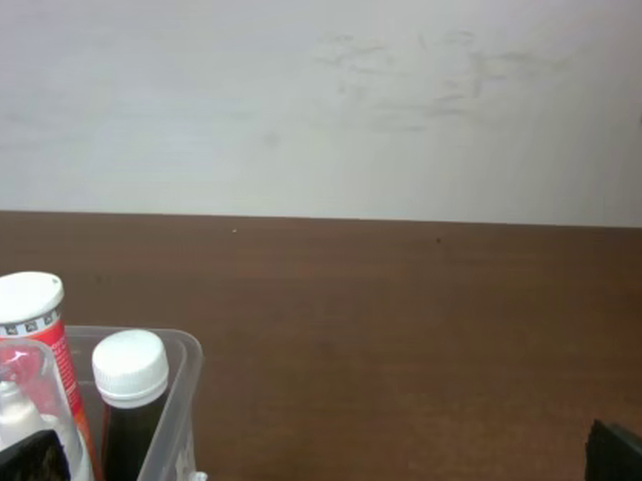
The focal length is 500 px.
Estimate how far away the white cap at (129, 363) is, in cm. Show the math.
Real span ≈ 3.3 cm
Edge pixels: (123, 331), (138, 406)
Span in pixels = sqrt((138 - 123)^2 + (406 - 331)^2) = 76 px
Distance from the camera = focal length * real span / span in pixels = 500 * 3.3 / 76 = 21.7 cm
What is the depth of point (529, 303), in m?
0.459
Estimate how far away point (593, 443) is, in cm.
8.6
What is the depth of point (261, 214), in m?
0.649
